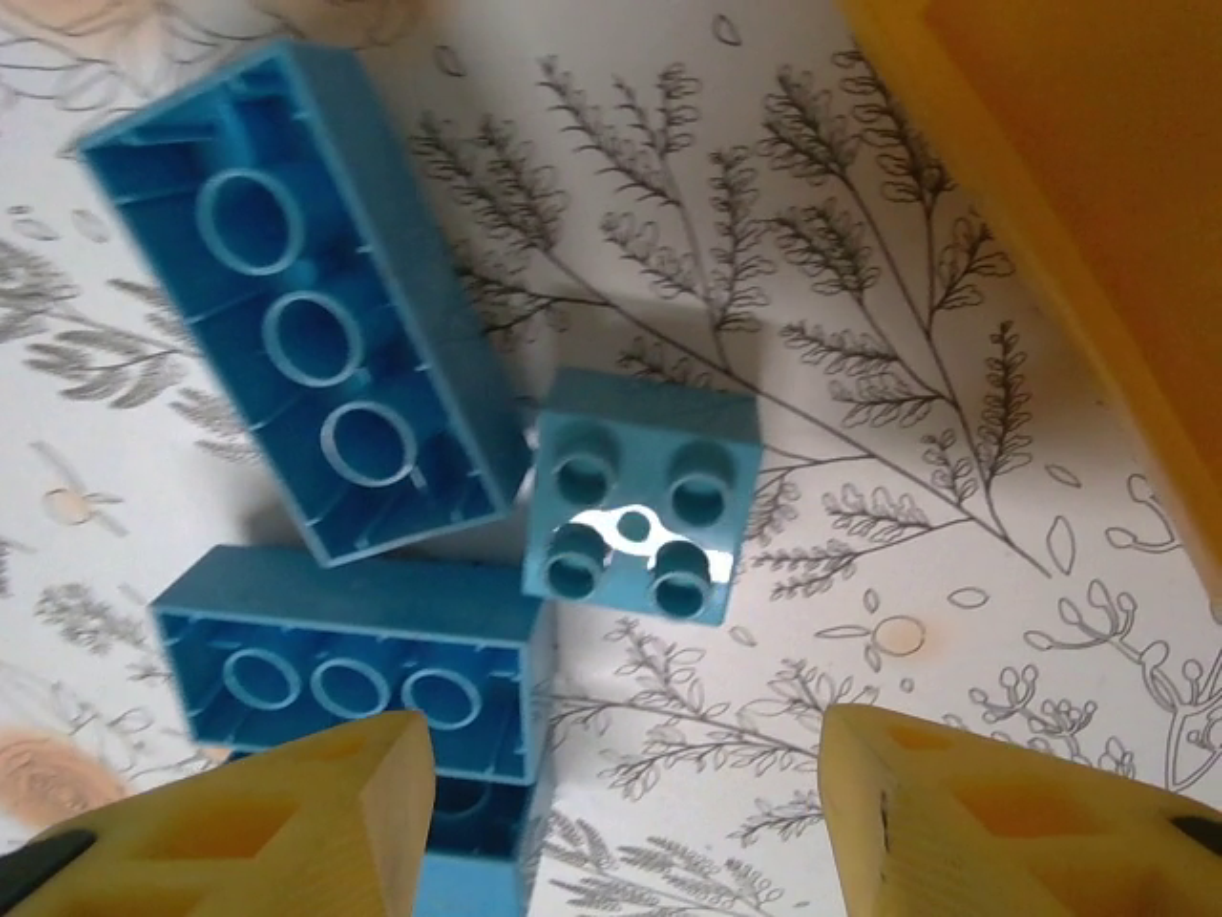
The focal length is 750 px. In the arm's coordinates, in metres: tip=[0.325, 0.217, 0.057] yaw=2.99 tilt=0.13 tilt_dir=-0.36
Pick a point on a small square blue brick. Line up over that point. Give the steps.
Small square blue brick: at (640, 497)
Spot straight below the gripper: (642, 629)
Offset right in the picture ≈ 0.000 m
Offset up in the picture ≈ 0.022 m
Picture right, in the arm's axes = (cos(yaw), sin(yaw)) = (cos(2.99), sin(2.99)) = (-0.989, 0.151)
Picture up, in the arm's axes = (-sin(yaw), cos(yaw)) = (-0.151, -0.989)
Move = offset right × picture right + offset up × picture up = 0.000 × (-0.989, 0.151) + 0.022 × (-0.151, -0.989) = (-0.003, -0.022) m
Goal = tip + move = (0.325, 0.217) + (-0.003, -0.022) = (0.322, 0.195) m
Length of the move = √((-0.003)² + (-0.022)²) = 0.022 m
Already lined up (within 0.02 m)? 0.022 ≥ 0.02, so no
